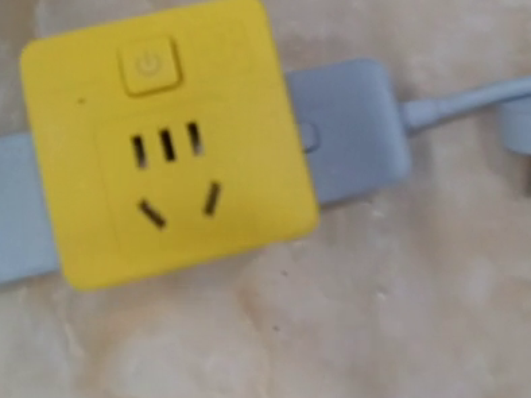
The distance from the camera to the yellow socket cube seen at <166, 135> comes out to 15.5 cm.
To fit around the yellow socket cube seen at <166, 135>, the fingers should spread 5.8 cm.
